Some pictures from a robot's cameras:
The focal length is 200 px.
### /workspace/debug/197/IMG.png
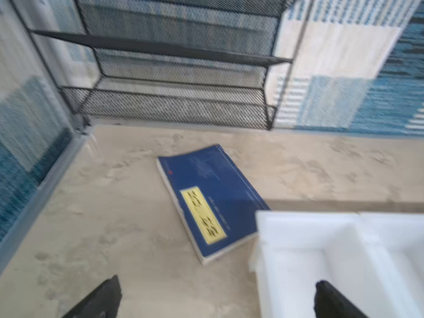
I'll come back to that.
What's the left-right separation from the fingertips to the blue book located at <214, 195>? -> left 0.5 cm
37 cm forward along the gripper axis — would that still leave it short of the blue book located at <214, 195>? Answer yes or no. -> no
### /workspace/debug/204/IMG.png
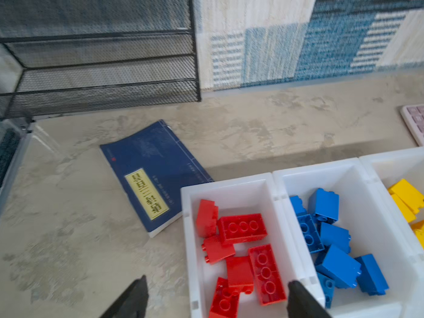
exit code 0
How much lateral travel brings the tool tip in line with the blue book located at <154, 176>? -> left 10.4 cm
